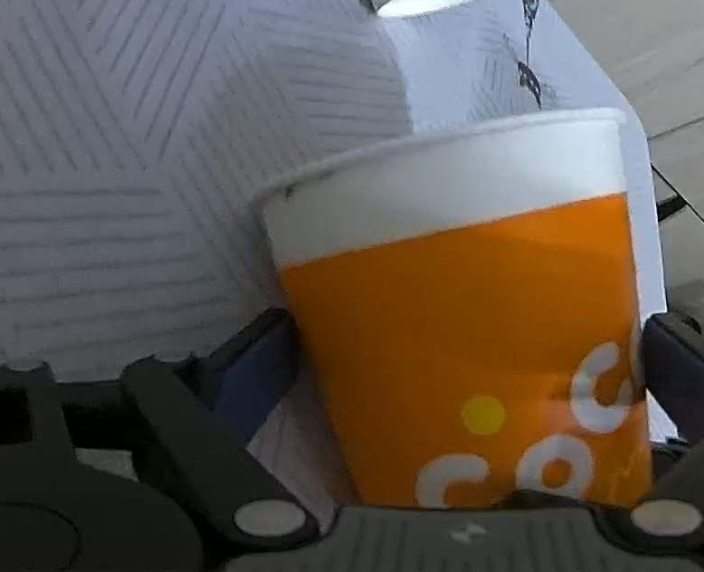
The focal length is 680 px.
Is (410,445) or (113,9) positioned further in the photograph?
(113,9)

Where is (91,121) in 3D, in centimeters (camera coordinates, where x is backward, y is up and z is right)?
(-14.0, 3.4, -5.9)

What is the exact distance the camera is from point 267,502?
71 mm

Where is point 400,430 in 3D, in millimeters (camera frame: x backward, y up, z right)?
(-126, -28, 9)

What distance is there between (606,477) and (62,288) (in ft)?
0.37

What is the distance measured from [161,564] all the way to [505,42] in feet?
0.94

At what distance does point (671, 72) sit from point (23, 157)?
28.16 inches

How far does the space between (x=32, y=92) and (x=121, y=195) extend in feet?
0.10

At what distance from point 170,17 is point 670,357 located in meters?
0.14

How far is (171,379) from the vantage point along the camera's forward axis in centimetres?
9.8

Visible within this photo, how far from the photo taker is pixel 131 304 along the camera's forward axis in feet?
0.46

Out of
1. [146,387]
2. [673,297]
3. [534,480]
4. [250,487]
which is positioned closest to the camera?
[250,487]

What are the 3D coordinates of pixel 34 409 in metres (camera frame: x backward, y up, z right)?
(-0.087, -0.019, -0.045)

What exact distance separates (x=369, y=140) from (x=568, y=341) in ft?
0.37

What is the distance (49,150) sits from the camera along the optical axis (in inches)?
5.16

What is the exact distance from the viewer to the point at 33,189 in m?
0.13

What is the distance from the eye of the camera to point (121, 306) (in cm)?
13.7

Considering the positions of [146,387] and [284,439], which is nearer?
[146,387]

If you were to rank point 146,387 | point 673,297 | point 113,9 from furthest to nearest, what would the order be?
point 673,297 → point 113,9 → point 146,387

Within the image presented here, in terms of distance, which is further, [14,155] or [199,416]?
[14,155]

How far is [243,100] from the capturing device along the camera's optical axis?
0.17 m

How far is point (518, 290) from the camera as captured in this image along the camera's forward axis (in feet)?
0.37

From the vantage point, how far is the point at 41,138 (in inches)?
5.11
